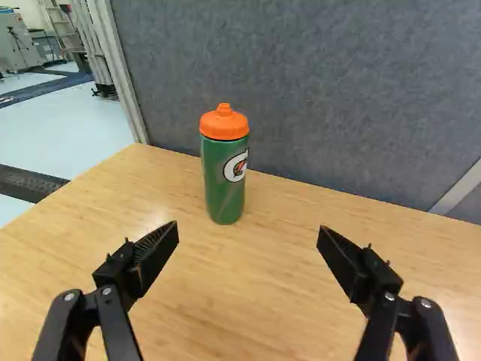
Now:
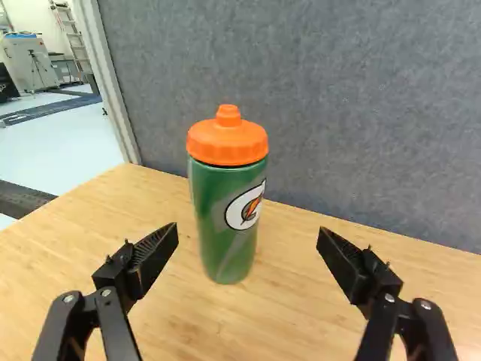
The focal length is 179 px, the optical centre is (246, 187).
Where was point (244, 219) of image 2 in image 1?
[235, 174]
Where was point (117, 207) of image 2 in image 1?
[138, 177]
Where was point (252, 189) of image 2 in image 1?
[239, 154]
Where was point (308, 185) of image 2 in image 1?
[286, 158]
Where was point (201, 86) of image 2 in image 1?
[200, 78]
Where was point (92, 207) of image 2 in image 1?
[117, 177]
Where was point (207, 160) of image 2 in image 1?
[212, 137]
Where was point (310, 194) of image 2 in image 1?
[288, 166]
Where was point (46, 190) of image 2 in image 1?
[47, 173]
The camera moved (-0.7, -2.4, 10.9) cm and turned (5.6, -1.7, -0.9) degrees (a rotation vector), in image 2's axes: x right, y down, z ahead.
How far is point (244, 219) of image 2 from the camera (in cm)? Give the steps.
Match in image 1: (235, 174)
Lens distortion: small
Corrected for the turn = (235, 174) rotated by (-5.6, 1.7, 0.9) degrees = (240, 191)
Shift in y = 191 − 219 = -28 px
Pixels from centre = 191 − 187 = 4 px
Depth = (focal length × move down − pixels from centre × move ahead) / shift = (179 × (-2.4) − 4 × 10.9) / (-28) = (-429.6 − 43.6) / (-28) = -473.2 / (-28) = 16.9 cm
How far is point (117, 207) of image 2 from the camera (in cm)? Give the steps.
Match in image 1: (138, 177)
Lens distortion: small
Corrected for the turn = (138, 177) rotated by (-5.6, 1.7, 0.9) degrees = (145, 193)
Shift in x = 145 − 117 = 28 px
Pixels from centre = 145 − 246 = -101 px
Depth = (focal length × move right − pixels from centre × move ahead) / shift = (179 × (-0.7) − (-101) × 10.9) / 28 = (-125.3 − (-1100.9)) / 28 = 975.6 / 28 = 34.8 cm
